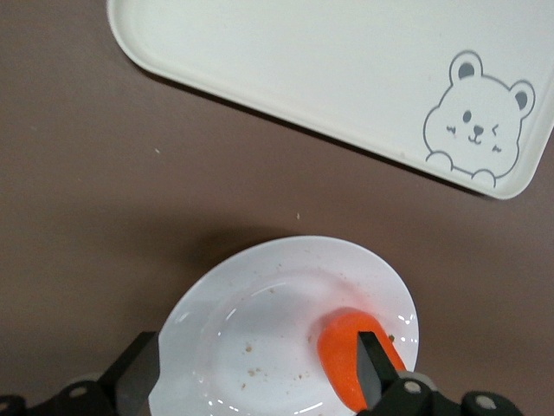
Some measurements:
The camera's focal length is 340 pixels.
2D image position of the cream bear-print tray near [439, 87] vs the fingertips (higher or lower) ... higher
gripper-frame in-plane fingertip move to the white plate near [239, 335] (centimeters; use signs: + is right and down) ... (-2, 5)
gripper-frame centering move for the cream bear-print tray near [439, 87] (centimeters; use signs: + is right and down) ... (15, -16)
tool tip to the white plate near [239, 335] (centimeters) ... 12
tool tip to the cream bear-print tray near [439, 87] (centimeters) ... 26
